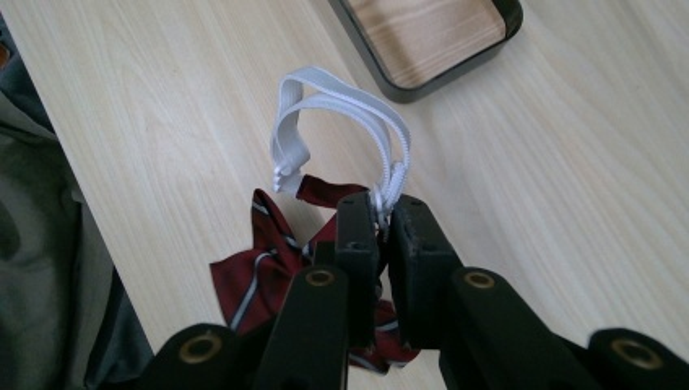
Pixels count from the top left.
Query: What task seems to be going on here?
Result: Picking up a bow tie
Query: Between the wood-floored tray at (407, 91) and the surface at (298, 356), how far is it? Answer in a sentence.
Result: It's about 19.9 centimetres.
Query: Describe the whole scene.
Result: A black gripper is holding a dark red, striped bow tie by its white elastic strap above a pale wood-grain table. A dark-rimmed tray with a wood-look base sits at the top of the view. Some grey and dark fabric, possibly someone's clothing, shows beyond the table's edge on the left.
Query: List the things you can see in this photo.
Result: A black gripper, a dark red striped bow tie with a white strap, a dark-rimmed tray, a pale wood-grain table and some grey and dark fabric.
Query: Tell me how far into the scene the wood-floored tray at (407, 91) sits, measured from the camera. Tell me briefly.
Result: Approximately 22.5 centimetres.
